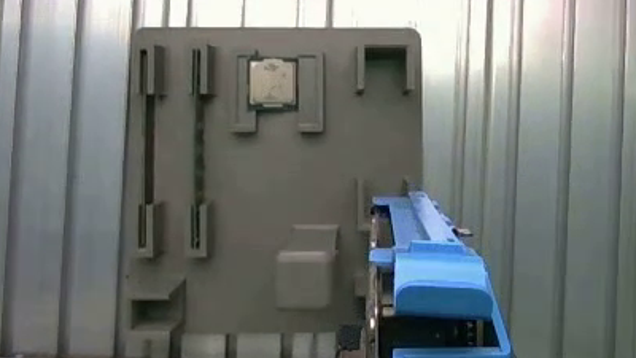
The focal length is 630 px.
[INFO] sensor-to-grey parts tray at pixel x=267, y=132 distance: 45 cm
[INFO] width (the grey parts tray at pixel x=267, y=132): 18 cm
